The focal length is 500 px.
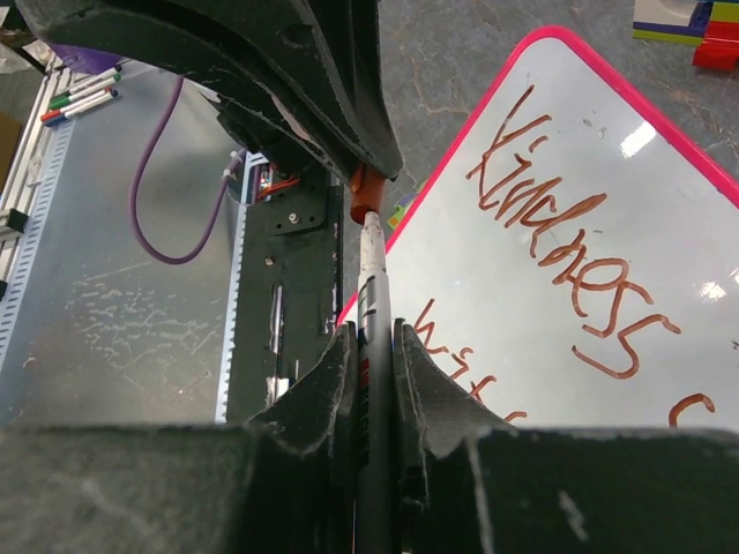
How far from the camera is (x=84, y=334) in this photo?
605 millimetres

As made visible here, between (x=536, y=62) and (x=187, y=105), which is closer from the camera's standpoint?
(x=536, y=62)

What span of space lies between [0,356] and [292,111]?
2.238ft

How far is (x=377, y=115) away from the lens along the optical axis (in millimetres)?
184

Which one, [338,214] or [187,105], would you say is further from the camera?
[187,105]

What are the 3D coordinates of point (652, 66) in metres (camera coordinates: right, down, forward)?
(0.267, -0.199, 0.460)

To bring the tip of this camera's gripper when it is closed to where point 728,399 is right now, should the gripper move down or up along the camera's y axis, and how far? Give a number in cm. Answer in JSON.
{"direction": "down", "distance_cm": 3.1}

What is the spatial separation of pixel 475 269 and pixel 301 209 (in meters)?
0.284

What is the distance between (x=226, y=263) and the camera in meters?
0.562

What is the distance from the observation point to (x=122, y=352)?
56.9 cm

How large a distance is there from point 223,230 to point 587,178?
0.442 meters

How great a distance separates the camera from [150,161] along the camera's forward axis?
693 mm

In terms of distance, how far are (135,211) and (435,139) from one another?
1.223ft

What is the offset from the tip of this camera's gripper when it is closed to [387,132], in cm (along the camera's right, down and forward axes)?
(0.4, -7.2, 4.0)

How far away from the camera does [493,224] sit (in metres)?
0.290

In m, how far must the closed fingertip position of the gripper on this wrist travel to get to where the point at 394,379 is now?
0.049

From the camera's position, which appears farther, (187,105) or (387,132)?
(187,105)

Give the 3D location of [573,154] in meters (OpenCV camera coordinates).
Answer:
(0.102, -0.061, 0.246)

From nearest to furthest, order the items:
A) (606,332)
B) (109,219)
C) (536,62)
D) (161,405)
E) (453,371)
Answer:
(606,332) → (536,62) → (453,371) → (161,405) → (109,219)

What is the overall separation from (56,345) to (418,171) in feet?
1.590

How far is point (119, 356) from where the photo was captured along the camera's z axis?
56.9 cm

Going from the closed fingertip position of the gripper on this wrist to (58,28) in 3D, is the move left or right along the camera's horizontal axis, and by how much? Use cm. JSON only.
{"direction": "left", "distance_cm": 6.8}

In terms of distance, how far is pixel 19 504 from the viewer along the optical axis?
0.103 feet

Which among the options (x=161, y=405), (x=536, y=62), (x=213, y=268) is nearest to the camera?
(x=536, y=62)

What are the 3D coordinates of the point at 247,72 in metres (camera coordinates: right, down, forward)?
(-0.034, -0.057, 0.140)

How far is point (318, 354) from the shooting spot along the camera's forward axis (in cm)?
47.6

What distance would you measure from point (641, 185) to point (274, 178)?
0.431 metres
